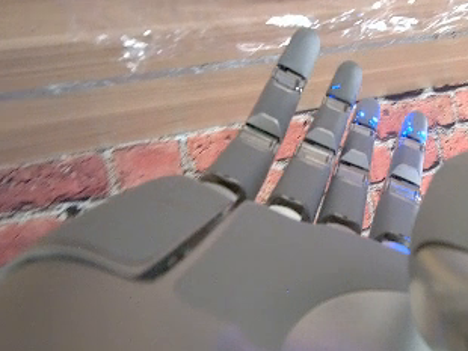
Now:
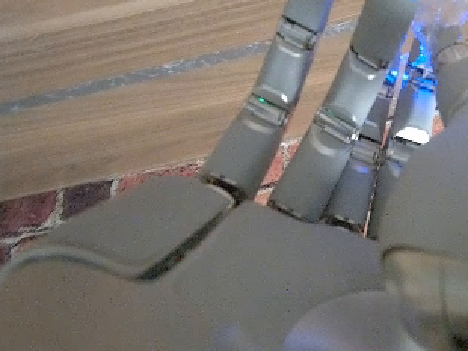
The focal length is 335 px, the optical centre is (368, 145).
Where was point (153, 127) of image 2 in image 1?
[10, 135]
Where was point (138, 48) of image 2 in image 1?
[18, 74]
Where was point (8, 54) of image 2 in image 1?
out of view
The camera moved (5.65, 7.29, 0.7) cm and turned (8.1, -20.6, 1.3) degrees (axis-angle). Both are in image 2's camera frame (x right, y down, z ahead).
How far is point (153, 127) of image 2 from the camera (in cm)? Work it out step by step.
Same point in image 1: (10, 135)
Lens distortion: small
Corrected for the turn = (10, 135) rotated by (-8.1, 20.6, -1.3) degrees = (202, 185)
Shift in y = 185 − 127 = 58 px
Pixels from centre = 185 − 145 = 40 px
Depth = (focal length × move down − pixels from centre × move ahead) ÷ shift = (335 × 7.29 − 40 × 0.7) ÷ 58 = (2442.15 − 28) ÷ 58 = 2414.15 ÷ 58 = 41.6 cm
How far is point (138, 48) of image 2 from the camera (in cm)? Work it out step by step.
Same point in image 1: (18, 74)
Lens distortion: small, but non-square pixels can throw off triangulation
Depth ≈ 28.1 cm
